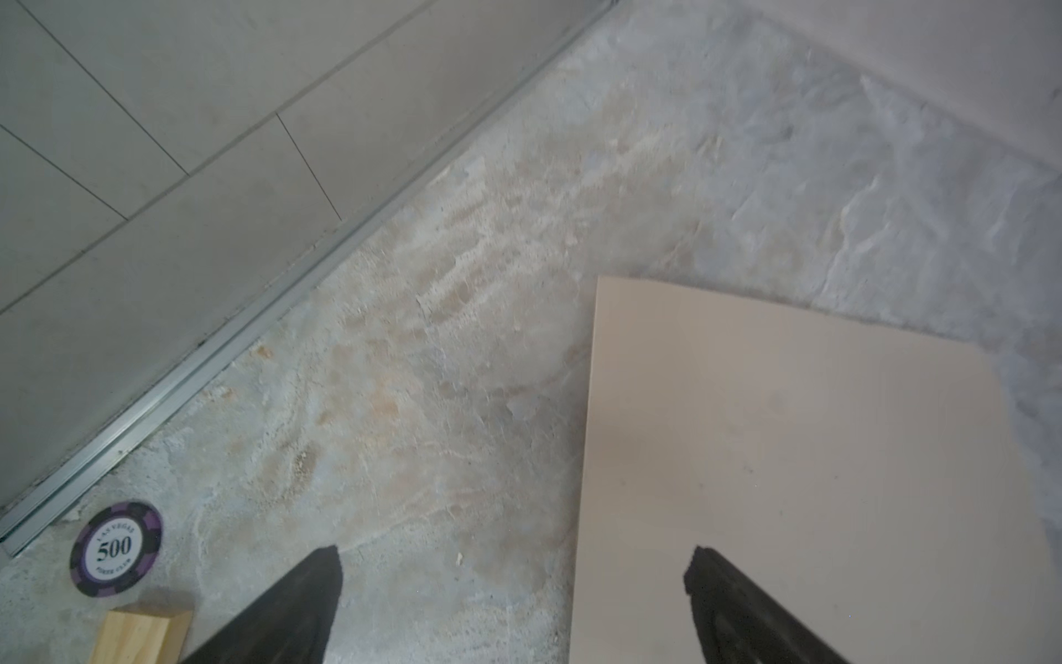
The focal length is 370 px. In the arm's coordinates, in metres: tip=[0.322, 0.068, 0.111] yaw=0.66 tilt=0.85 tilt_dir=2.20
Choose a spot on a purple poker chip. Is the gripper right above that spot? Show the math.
Purple poker chip: pixel (115, 549)
Spot straight below the gripper: (505, 538)
Error right in the image ≈ -0.191 m
Error up in the image ≈ -0.003 m
Image right, in the arm's axes = (cos(yaw), sin(yaw)) = (cos(0.66), sin(0.66)) = (0.790, 0.613)
Image up, in the arm's axes = (-sin(yaw), cos(yaw)) = (-0.613, 0.790)
Move = error right × image right + error up × image up = -0.191 × (0.790, 0.613) + (-0.003) × (-0.613, 0.790) = (-0.149, -0.119) m
New position = tip + move = (0.322, 0.068) + (-0.149, -0.119) = (0.173, -0.051) m
Length of the move = √((-0.149)² + (-0.119)²) = 0.191 m
Lined up (within 0.02 m)? 0.191 ≥ 0.02, so no
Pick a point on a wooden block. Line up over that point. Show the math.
Wooden block: pixel (140, 634)
Spot straight below the gripper: (505, 538)
Error right in the image ≈ -0.165 m
Error up in the image ≈ -0.035 m
Image right, in the arm's axes = (cos(yaw), sin(yaw)) = (cos(0.66), sin(0.66)) = (0.790, 0.613)
Image up, in the arm's axes = (-sin(yaw), cos(yaw)) = (-0.613, 0.790)
Move = error right × image right + error up × image up = -0.165 × (0.790, 0.613) + (-0.035) × (-0.613, 0.790) = (-0.109, -0.129) m
New position = tip + move = (0.322, 0.068) + (-0.109, -0.129) = (0.213, -0.061) m
Length of the move = √((-0.109)² + (-0.129)²) = 0.169 m
Already lined up (within 0.02 m)? 0.169 ≥ 0.02, so no
